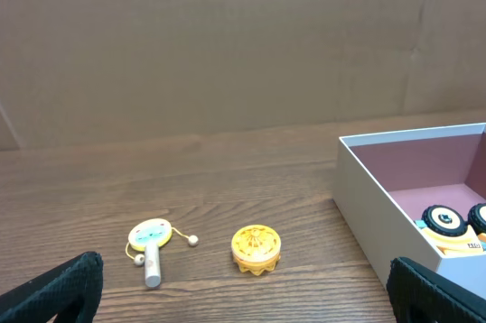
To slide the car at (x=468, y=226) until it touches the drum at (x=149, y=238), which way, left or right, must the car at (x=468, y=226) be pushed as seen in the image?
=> left
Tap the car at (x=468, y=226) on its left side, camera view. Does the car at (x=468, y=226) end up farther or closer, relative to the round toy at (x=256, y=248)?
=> farther
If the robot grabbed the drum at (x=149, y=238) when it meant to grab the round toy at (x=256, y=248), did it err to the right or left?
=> left
